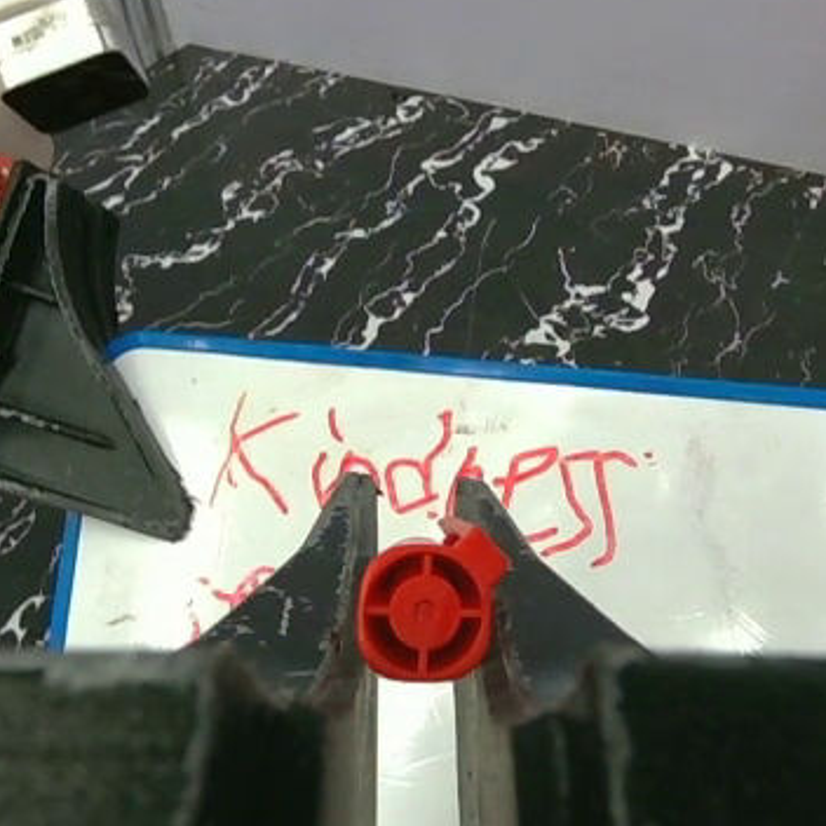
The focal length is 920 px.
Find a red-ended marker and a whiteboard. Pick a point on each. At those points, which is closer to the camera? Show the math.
Red-ended marker: pixel (428, 590), depth: about 9.3 cm
Whiteboard: pixel (766, 519), depth: about 26.4 cm
Depths: 9.3 < 26.4
Answer: red-ended marker
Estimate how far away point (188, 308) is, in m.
0.570
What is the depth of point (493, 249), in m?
0.594
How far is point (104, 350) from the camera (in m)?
0.305
